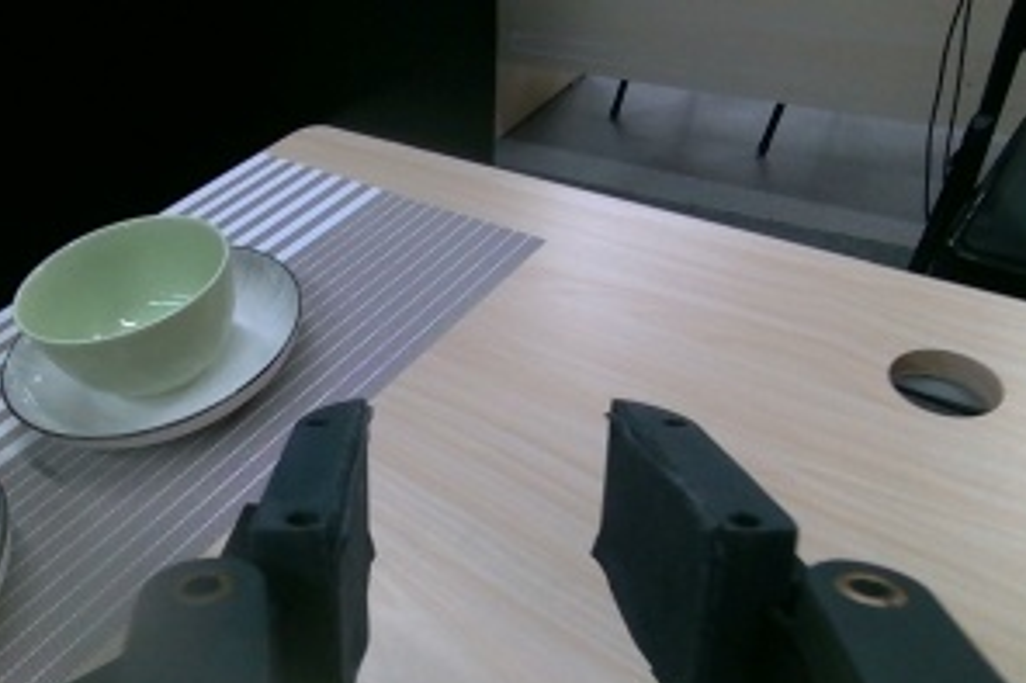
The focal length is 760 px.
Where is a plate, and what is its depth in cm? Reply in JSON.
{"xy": [77, 414], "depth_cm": 43.4}
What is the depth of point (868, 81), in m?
1.34
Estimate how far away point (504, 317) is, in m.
0.46
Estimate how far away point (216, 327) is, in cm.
42.6
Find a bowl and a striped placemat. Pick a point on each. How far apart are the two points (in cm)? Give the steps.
Bowl: at (123, 303), depth ≈ 47.2 cm
Striped placemat: at (119, 511), depth ≈ 39.3 cm
Difference across the image ≈ 12.4 cm
Depth difference = 47.2 - 39.3 = 7.9 cm
Distance = sqrt(difference across the image^2 + depth difference^2) = sqrt(12.4^2 + 7.9^2) = 14.7 cm
